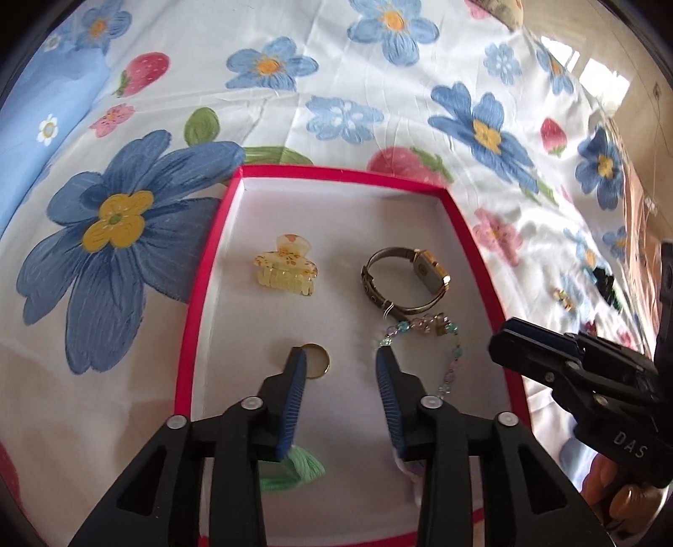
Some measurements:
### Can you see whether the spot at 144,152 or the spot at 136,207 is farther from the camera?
The spot at 144,152.

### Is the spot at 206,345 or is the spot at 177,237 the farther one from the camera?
The spot at 177,237.

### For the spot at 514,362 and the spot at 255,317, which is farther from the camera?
The spot at 255,317.

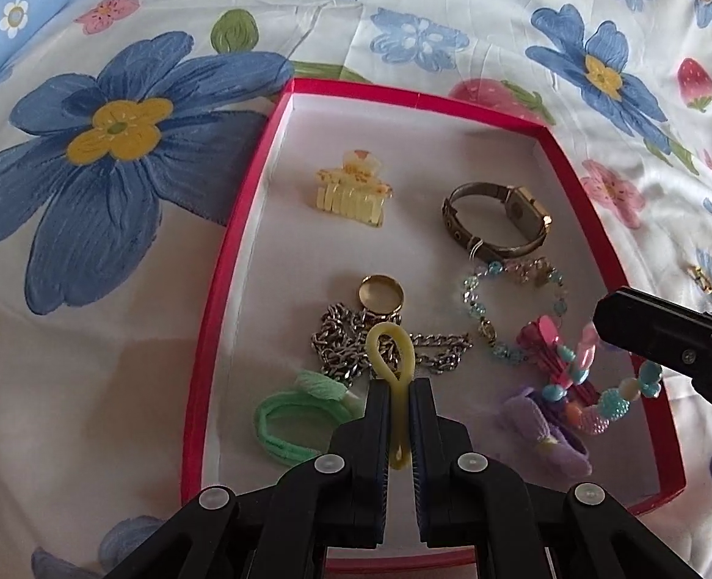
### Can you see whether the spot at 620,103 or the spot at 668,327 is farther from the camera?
The spot at 620,103.

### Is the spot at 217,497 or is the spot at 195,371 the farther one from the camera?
The spot at 195,371.

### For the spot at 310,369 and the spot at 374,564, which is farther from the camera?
The spot at 310,369.

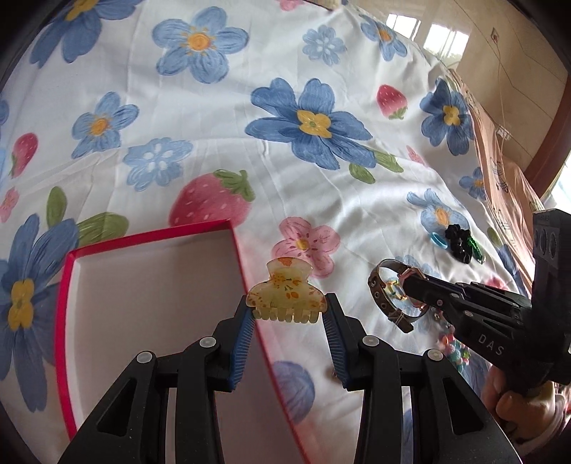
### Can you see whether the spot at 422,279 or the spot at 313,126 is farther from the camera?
The spot at 313,126.

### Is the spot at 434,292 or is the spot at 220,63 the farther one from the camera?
The spot at 220,63.

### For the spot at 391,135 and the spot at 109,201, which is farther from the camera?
The spot at 391,135.

